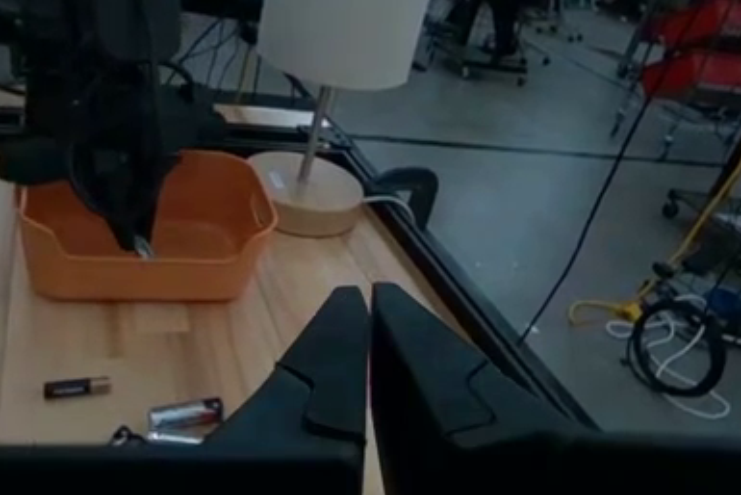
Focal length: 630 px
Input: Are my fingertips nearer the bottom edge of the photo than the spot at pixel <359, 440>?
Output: No.
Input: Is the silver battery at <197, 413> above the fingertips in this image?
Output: No.
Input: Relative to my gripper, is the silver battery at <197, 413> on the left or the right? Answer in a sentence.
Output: Measured against the claw, the silver battery at <197, 413> lies left.
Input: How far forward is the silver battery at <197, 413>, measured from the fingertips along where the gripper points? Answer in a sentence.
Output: The axial distance from the jaws to the silver battery at <197, 413> is 246 millimetres.
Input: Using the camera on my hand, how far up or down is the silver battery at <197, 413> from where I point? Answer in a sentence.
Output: In the end effector frame, the vertical misalignment between the approach axis and the silver battery at <197, 413> is 223 millimetres down.
